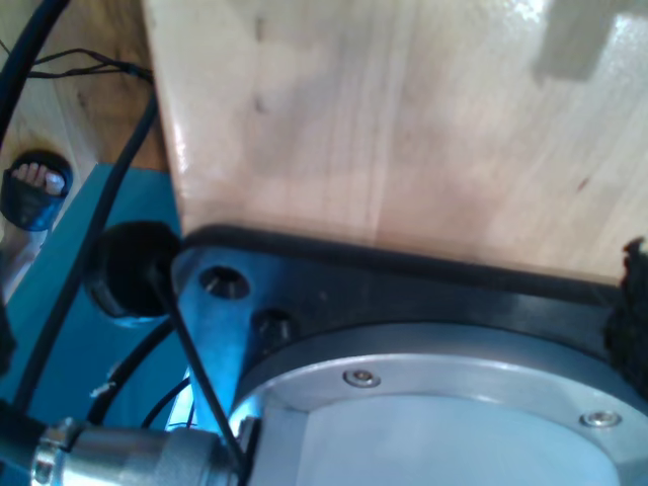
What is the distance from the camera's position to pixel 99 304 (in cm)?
14.8

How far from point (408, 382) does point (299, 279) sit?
0.110 ft

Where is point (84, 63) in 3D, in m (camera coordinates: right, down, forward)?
(-0.417, -0.323, 1.094)

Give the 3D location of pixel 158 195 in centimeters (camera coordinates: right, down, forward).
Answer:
(-29.2, -9.1, 110.8)

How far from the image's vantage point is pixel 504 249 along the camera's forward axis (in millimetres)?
128

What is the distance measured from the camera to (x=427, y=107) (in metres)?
0.107

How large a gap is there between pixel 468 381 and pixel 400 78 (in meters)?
0.068

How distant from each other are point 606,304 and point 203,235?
0.087 metres

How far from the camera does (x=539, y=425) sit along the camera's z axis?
0.136m

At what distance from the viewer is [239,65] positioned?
0.106 metres

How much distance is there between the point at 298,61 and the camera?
0.104m

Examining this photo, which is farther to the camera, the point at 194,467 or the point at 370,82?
the point at 194,467

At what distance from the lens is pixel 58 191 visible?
4.217 feet

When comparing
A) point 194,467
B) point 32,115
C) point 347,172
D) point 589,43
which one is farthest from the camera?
point 32,115

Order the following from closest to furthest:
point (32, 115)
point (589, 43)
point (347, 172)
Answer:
point (589, 43) < point (347, 172) < point (32, 115)

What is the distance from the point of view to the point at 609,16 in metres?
0.091

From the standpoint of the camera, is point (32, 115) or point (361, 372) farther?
point (32, 115)

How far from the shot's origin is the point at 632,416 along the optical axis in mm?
136

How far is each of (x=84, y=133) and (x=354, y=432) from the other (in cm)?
119.9

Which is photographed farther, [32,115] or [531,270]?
[32,115]

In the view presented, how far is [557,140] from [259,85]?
0.053 m

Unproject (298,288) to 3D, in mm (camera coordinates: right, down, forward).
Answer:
(-5, 9, 139)
